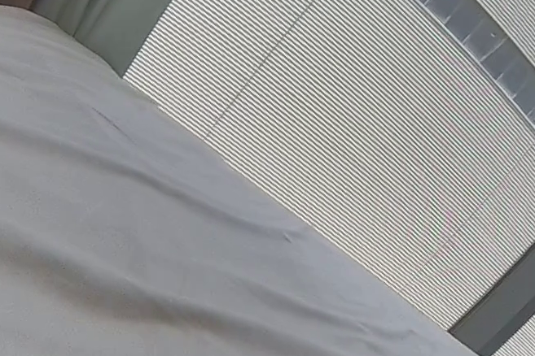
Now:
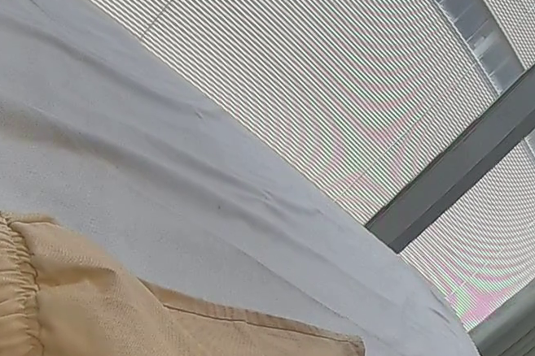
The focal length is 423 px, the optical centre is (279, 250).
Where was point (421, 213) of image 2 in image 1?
[510, 316]
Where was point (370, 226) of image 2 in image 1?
[455, 331]
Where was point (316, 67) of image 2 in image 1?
[396, 172]
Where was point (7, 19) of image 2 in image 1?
[91, 155]
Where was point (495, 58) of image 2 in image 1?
out of view
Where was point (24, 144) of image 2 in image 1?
[121, 328]
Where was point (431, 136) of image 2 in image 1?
[515, 234]
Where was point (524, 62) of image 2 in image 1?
out of view
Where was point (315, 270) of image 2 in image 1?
out of view
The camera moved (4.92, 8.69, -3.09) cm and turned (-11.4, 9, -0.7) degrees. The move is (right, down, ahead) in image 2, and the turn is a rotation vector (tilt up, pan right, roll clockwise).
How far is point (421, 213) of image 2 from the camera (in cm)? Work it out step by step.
Match in image 1: (510, 316)
Lens distortion: too large to triangulate
Depth ≈ 142.3 cm
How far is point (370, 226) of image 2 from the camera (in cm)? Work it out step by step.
Match in image 1: (455, 331)
Lens distortion: too large to triangulate
Depth ≈ 155.7 cm
